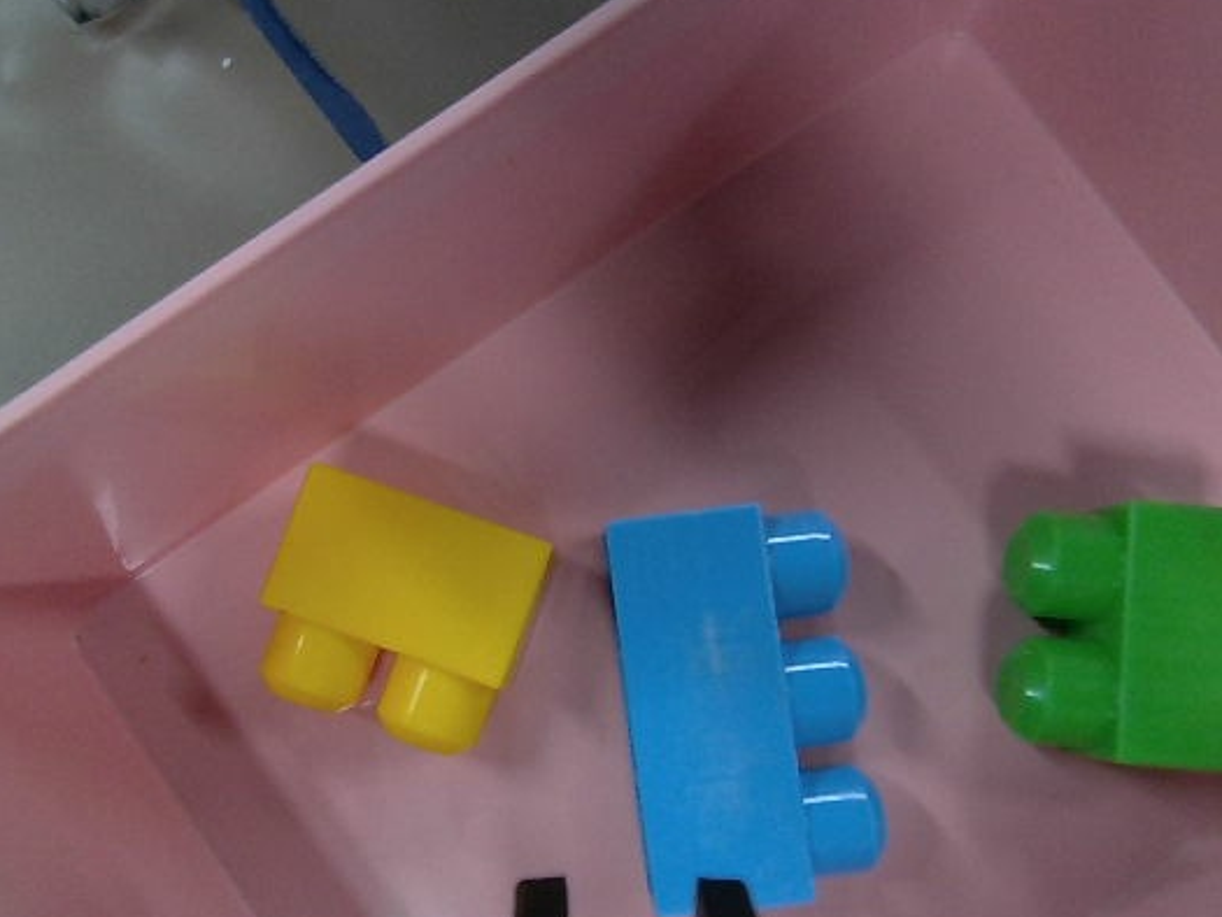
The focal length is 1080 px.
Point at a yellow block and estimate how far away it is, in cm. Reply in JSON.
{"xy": [417, 578], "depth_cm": 26.1}
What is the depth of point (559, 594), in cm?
29.3
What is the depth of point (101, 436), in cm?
21.8
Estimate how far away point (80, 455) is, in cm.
21.9
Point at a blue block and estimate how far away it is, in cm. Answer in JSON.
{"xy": [727, 699], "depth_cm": 25.4}
